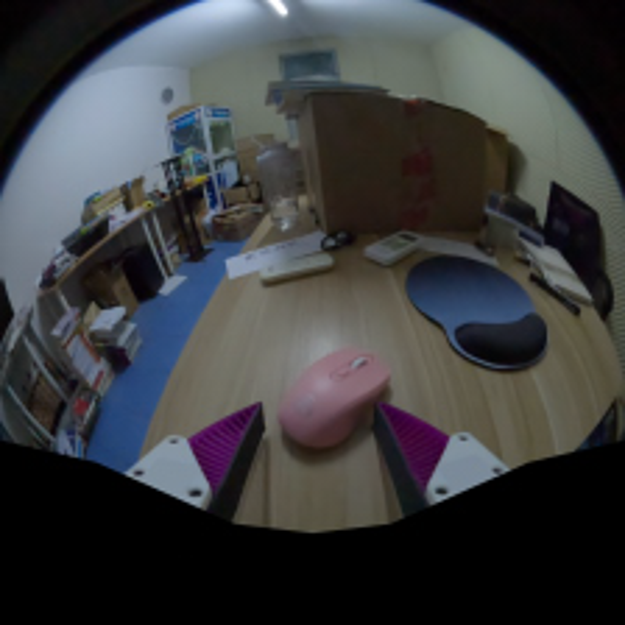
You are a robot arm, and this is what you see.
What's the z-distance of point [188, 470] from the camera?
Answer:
7.5 centimeters
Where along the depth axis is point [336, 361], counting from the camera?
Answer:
20.9 centimeters
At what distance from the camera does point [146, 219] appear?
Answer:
171.1 centimeters
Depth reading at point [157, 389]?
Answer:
109.1 centimeters
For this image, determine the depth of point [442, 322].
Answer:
26.5 centimeters
